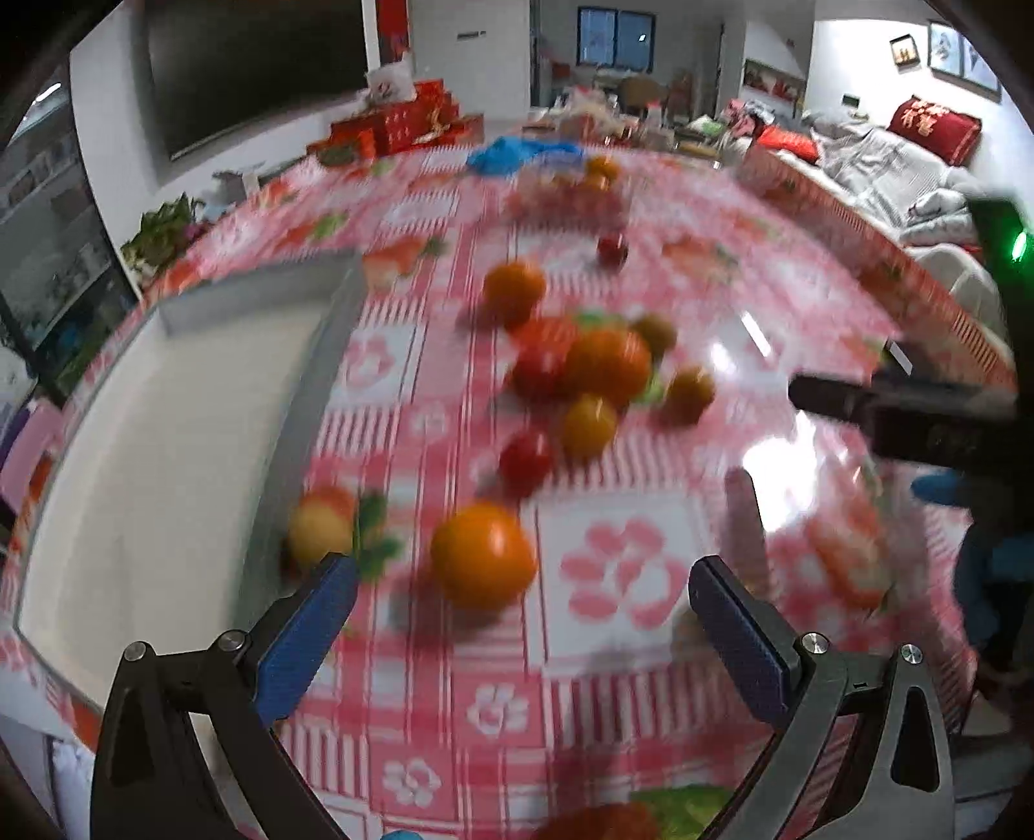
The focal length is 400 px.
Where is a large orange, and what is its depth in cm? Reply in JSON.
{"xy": [484, 556], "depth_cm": 11.6}
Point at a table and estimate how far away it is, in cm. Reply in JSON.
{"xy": [614, 646], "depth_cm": 12.8}
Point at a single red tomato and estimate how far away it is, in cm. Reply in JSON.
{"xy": [611, 249], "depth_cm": 26.2}
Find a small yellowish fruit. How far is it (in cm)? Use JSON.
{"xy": [320, 526], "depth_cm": 13.3}
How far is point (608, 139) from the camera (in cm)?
88.4
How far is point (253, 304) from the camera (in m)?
0.240
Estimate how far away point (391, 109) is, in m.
1.546
